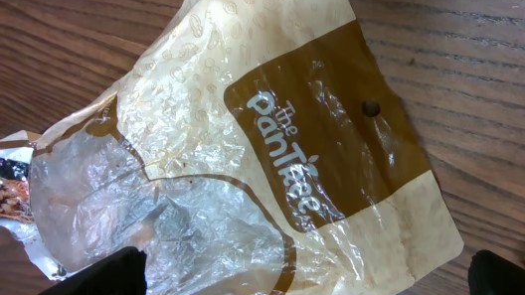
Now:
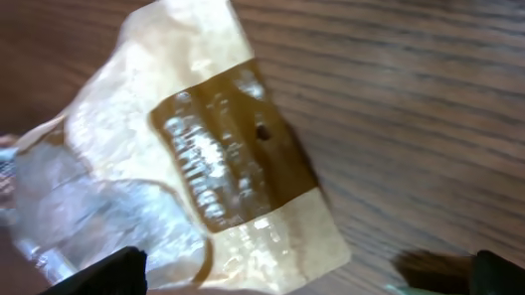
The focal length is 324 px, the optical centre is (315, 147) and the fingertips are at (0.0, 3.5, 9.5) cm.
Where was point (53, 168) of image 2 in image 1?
[95, 164]
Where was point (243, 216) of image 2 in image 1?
[342, 209]
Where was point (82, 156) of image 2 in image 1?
[134, 147]
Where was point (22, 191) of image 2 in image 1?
[42, 197]
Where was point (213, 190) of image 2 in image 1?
[308, 180]
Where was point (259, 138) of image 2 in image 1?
[365, 114]
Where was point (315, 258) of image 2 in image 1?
[425, 253]
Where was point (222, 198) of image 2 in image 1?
[319, 189]
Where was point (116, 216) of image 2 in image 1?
[171, 220]
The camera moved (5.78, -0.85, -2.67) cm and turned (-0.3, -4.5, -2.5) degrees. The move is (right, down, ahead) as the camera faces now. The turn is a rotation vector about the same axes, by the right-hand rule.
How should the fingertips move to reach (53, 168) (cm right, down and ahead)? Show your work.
Same point in image 1: (95, 164)
Lens distortion: small
With the camera's turn undone = (95, 164) rotated by (0.3, 4.5, 2.5) degrees = (130, 153)
Shift in x = 130 - 53 = 77 px
Pixels from centre = 130 - 315 = -185 px
Depth = (focal length * move right - pixels from centre * move ahead) / shift = (324 * 5.78 - (-185) * (-2.67)) / 77 = (1872.72 - 493.95) / 77 = 1378.77 / 77 = 17.9 cm
Right of the camera ~ -14.7 cm
Down from the camera ~ 1.2 cm
From the fingertips = (right, down, depth) - fingertips = (-14.7, 1.2, 17.9) - (0.0, 3.5, 9.5) = (-14.7, -2.3, 8.4) cm
Between the fingers? no
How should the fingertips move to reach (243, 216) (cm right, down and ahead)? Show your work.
Same point in image 1: (342, 209)
Lens distortion: small
With the camera's turn undone = (342, 209) rotated by (0.3, 4.5, 2.5) degrees = (365, 210)
Shift in x = 365 - 243 = 122 px
Pixels from centre = 365 - 315 = 50 px
Depth = (focal length * move right - pixels from centre * move ahead) / shift = (324 * 5.78 - 50 * (-2.67)) / 122 = (1872.72 - (-133.5)) / 122 = 2006.22 / 122 = 16.4 cm
Right of the camera = (x - centre x) * depth / focal length = (243 - 315) * 16.4 / 324 = -3.6 cm
Down from the camera = (y - centre y) * depth / focal length = (216 - 147) * 16.4 / 324 = 3.5 cm
From the fingertips = (right, down, depth) - fingertips = (-3.6, 3.5, 16.4) - (0.0, 3.5, 9.5) = (-3.6, 0.0, 6.9) cm
Between the fingers? no
